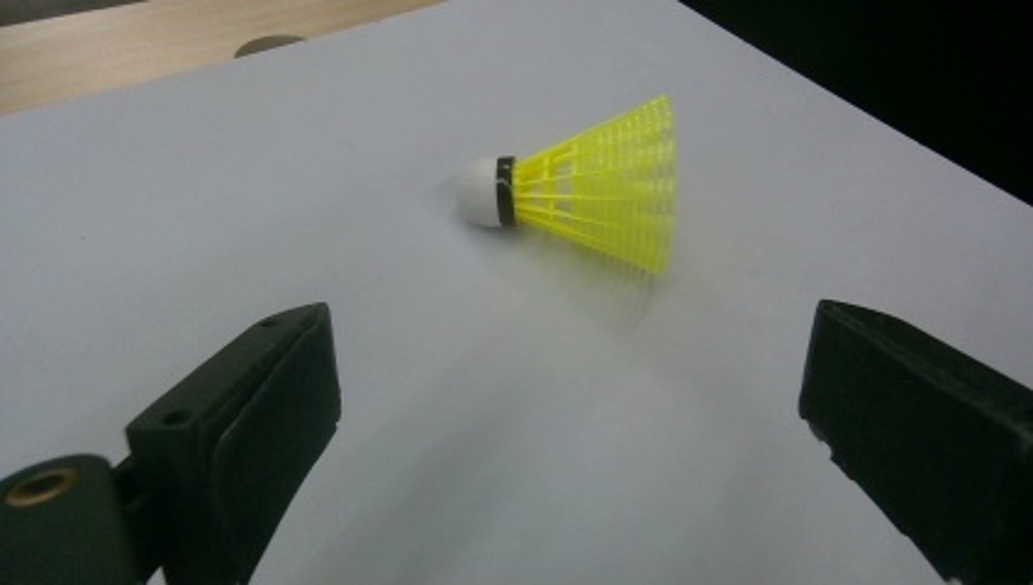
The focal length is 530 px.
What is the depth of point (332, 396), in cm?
9.3
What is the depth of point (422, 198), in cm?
21.8
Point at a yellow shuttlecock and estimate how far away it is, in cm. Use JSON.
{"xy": [590, 188], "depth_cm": 19.0}
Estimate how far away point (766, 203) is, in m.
0.26
